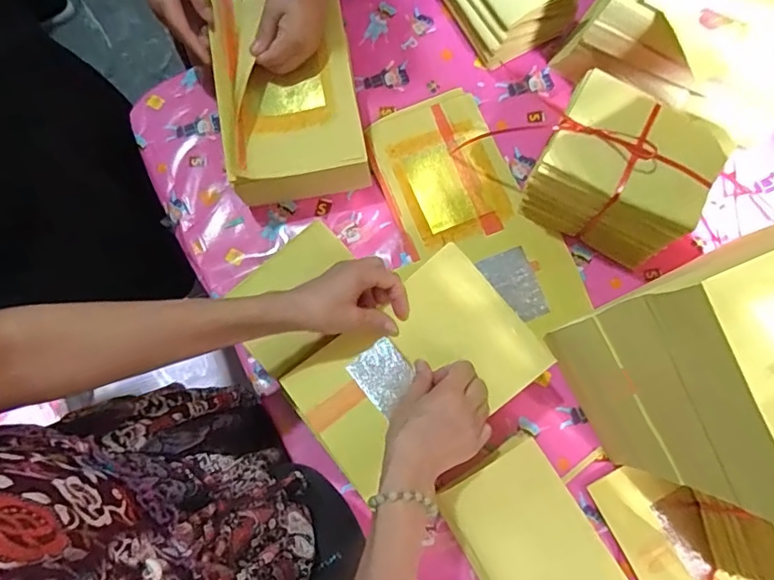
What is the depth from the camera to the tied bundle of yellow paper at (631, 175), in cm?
58.9
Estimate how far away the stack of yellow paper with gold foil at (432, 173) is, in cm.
67.5
